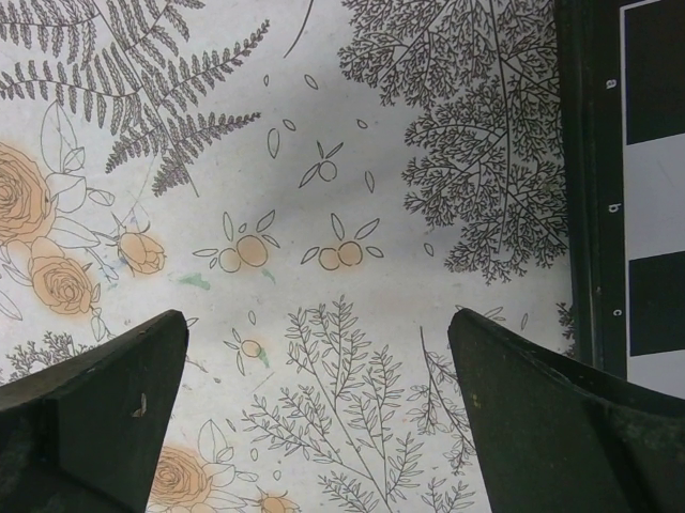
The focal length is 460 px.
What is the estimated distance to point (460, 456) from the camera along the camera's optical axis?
0.203 metres

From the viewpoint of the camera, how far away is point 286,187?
164 millimetres

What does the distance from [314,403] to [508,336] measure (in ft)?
0.348

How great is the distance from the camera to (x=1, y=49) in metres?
0.151

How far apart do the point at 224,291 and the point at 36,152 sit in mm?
85

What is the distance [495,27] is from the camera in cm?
14.3

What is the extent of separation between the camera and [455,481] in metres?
0.209

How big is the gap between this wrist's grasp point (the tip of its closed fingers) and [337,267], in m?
0.030

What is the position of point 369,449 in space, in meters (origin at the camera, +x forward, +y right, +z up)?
(0.205, 0.012, -0.086)

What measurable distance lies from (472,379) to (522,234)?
61mm

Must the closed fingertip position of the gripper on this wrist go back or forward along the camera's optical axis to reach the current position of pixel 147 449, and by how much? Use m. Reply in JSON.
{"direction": "back", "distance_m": 0.036}

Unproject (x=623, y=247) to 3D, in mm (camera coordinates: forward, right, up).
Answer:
(145, 86, 3)

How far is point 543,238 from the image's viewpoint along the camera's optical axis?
0.545ft

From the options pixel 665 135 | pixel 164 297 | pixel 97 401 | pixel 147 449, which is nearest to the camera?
pixel 97 401

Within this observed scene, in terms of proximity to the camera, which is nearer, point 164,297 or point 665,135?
point 665,135

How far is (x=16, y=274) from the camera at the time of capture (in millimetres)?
182

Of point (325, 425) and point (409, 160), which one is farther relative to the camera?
point (325, 425)

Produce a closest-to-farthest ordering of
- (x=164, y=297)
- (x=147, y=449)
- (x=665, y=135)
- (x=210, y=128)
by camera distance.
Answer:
(x=147, y=449) → (x=665, y=135) → (x=210, y=128) → (x=164, y=297)

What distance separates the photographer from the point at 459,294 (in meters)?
0.175

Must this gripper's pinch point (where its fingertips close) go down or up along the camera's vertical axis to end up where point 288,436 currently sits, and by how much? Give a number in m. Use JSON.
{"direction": "down", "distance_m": 0.061}

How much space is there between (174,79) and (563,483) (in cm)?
15.4

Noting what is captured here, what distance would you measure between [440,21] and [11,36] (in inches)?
5.56

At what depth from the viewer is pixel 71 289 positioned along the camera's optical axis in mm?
183

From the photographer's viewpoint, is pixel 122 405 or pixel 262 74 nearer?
pixel 122 405

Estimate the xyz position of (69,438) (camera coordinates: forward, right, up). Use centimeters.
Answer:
(7.8, -4.8, -3.2)

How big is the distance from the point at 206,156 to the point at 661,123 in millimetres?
140

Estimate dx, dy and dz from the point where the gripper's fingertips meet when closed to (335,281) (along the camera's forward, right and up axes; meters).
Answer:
(0.027, 0.005, 0.010)
